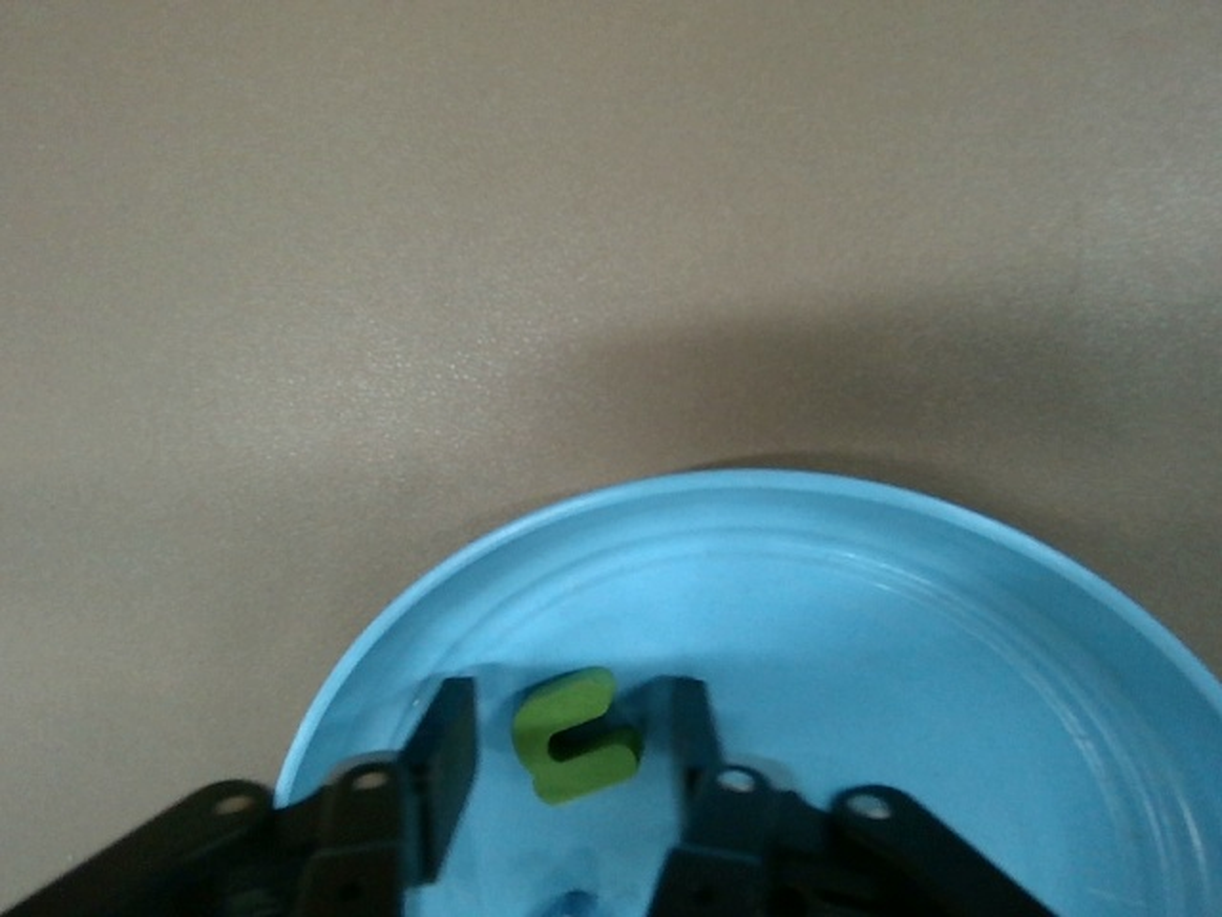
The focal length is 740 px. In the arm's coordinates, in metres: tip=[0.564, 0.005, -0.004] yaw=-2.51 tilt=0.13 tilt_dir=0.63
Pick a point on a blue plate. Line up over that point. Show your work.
Blue plate: at (881, 635)
Spot straight below the gripper: (570, 746)
Error right in the picture ≈ 0.065 m
Error up in the picture ≈ 0.028 m
Picture right, in the arm's axes = (cos(yaw), sin(yaw)) = (cos(-2.51), sin(-2.51)) = (-0.807, -0.590)
Picture up, in the arm's axes = (-sin(yaw), cos(yaw)) = (0.590, -0.807)
Move = error right × picture right + error up × picture up = 0.065 × (-0.807, -0.590) + 0.028 × (0.590, -0.807) = (-0.036, -0.061) m
Target = tip + move = (0.564, 0.005) + (-0.036, -0.061) = (0.528, -0.056) m
Length of the move = √((-0.036)² + (-0.061)²) = 0.071 m
Lined up already (within 0.02 m)? 0.071 ≥ 0.02, so no
